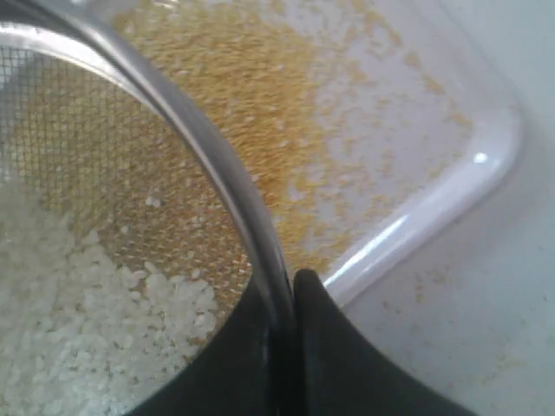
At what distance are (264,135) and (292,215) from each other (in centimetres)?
4.0

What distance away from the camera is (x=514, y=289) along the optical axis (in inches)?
7.78

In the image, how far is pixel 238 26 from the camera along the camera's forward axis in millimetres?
194

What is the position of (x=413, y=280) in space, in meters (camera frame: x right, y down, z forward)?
(0.065, 0.042, 0.203)

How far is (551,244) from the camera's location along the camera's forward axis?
0.19 meters

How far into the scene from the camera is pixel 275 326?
3.76 inches

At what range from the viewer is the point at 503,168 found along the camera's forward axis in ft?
0.62

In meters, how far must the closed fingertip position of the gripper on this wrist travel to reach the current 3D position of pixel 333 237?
0.09

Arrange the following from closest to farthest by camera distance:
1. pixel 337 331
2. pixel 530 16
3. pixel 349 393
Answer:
pixel 349 393 → pixel 337 331 → pixel 530 16

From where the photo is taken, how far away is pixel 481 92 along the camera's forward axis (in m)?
0.19

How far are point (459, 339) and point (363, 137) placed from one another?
10.6cm

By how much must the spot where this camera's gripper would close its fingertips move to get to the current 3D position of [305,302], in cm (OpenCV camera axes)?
(0.5, -0.9, -2.5)

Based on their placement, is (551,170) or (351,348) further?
(551,170)

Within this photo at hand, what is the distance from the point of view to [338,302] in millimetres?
206

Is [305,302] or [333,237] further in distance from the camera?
[333,237]

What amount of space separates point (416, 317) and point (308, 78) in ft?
0.41

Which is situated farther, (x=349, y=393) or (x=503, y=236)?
(x=503, y=236)

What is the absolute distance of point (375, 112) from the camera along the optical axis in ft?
0.64

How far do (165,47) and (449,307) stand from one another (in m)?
0.18

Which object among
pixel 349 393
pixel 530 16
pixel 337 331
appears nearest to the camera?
pixel 349 393

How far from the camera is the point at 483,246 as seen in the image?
19.7 cm

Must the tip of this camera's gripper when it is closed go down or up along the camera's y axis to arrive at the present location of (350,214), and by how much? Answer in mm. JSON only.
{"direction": "up", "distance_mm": 22}

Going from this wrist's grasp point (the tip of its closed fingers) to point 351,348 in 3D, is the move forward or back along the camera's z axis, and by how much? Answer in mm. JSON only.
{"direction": "back", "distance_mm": 44}

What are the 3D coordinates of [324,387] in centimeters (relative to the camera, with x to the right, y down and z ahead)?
(0.7, 3.0, 6.4)

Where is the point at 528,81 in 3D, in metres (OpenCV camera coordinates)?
(0.108, -0.047, 0.185)

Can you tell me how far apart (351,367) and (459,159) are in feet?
0.48

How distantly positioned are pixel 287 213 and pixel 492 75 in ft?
0.35
